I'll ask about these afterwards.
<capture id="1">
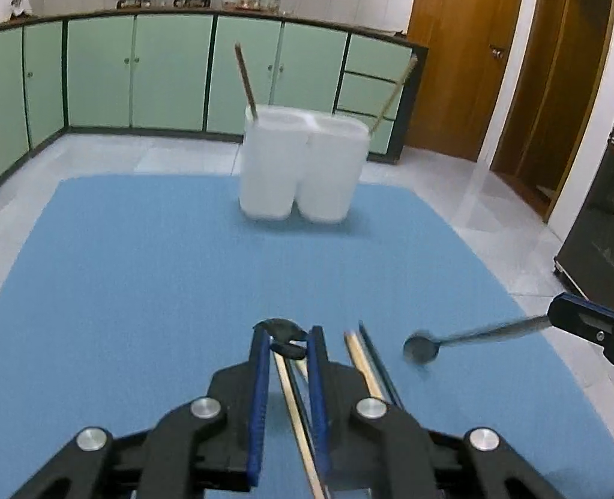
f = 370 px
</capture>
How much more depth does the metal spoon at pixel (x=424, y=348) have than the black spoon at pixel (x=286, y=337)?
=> 177mm.
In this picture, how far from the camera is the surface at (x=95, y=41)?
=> 1627mm.
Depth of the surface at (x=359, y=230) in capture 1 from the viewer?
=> 473mm.
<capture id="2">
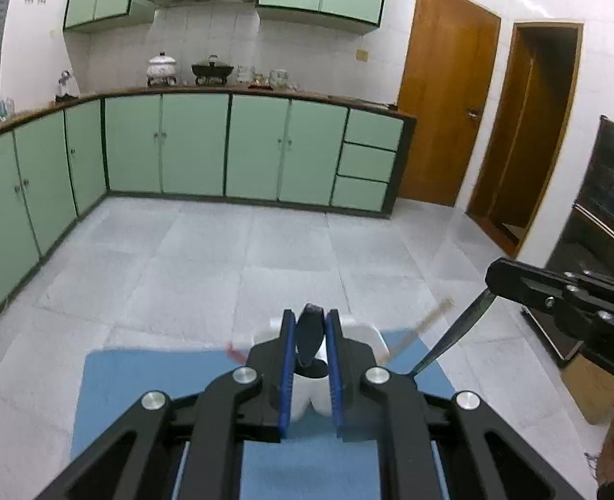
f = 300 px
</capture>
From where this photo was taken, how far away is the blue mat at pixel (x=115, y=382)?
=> 328mm.
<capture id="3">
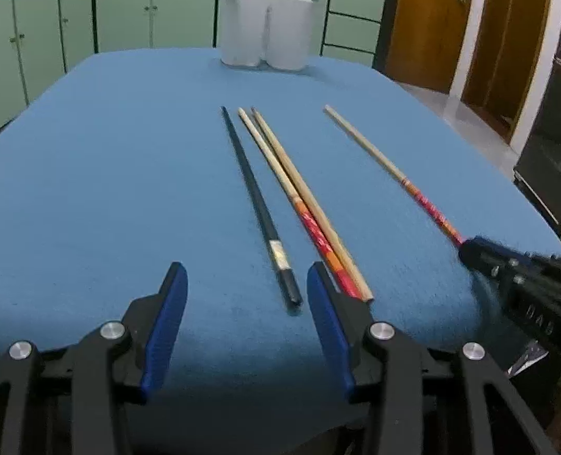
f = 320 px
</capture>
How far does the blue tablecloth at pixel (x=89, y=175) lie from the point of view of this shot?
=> 208mm.
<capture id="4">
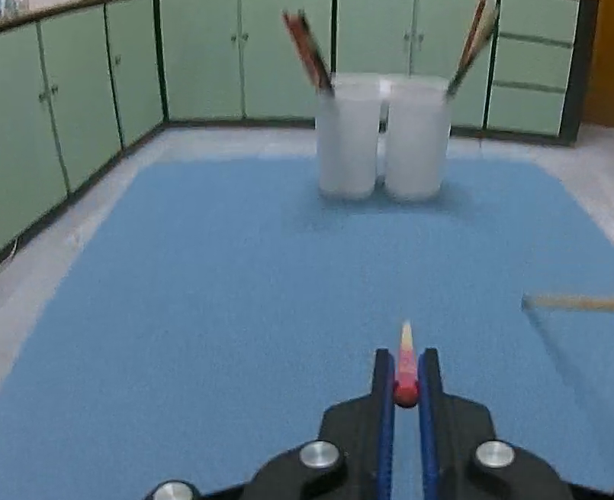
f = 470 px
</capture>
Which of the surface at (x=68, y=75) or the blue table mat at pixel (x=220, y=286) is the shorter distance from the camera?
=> The blue table mat at pixel (x=220, y=286).
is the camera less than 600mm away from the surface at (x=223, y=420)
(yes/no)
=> Yes.
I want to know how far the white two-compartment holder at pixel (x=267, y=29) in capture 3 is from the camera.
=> 430mm.
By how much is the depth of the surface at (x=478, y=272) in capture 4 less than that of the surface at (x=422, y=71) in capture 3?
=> 2073mm.
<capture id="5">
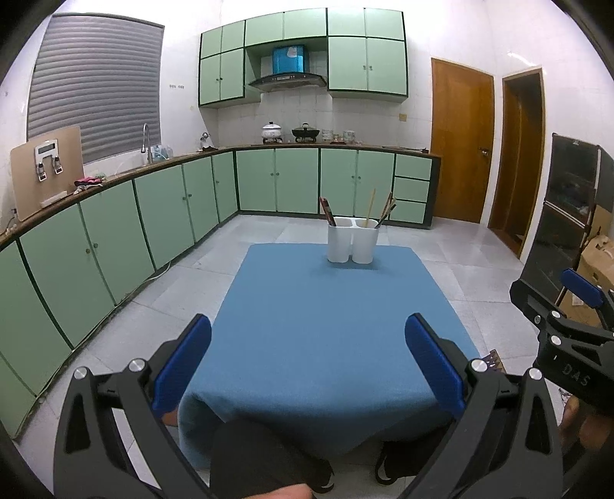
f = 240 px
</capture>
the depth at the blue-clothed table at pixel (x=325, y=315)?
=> 519mm.
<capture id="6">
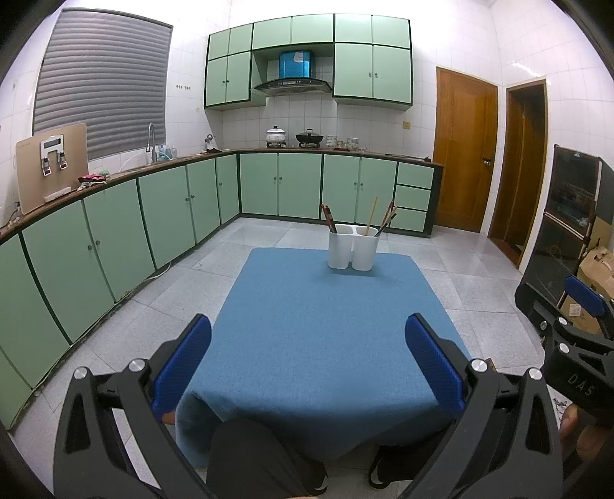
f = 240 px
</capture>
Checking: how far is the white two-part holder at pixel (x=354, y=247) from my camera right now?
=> 698mm.
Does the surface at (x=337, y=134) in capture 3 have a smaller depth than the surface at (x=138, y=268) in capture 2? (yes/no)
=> Yes.
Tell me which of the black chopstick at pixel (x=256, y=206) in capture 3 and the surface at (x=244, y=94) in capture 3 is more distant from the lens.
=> The surface at (x=244, y=94) in capture 3.
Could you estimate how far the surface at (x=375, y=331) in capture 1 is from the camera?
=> 329mm.
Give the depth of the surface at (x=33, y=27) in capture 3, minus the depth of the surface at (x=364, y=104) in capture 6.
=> -1119mm.
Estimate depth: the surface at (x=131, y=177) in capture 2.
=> 1810mm.
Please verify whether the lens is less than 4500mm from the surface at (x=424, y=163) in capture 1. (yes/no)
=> Yes.
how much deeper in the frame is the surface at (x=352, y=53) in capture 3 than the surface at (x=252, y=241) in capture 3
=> 1732mm.
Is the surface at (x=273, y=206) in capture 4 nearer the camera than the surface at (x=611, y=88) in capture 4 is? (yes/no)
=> Yes.
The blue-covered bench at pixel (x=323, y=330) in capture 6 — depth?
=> 498mm.
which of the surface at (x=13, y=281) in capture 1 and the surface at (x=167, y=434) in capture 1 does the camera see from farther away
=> The surface at (x=13, y=281) in capture 1.
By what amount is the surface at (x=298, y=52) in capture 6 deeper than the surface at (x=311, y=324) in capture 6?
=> 1383mm.
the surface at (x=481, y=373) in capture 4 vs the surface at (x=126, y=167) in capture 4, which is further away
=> The surface at (x=126, y=167) in capture 4.
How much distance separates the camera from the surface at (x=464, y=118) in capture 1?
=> 2638mm.
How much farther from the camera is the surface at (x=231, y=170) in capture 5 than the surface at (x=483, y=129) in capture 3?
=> 349mm.
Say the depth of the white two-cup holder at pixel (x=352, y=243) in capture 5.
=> 691mm.
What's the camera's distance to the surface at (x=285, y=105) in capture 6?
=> 2488mm.
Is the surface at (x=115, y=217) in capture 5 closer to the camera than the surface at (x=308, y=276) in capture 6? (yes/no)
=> No.
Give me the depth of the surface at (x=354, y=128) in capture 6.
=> 2449mm.
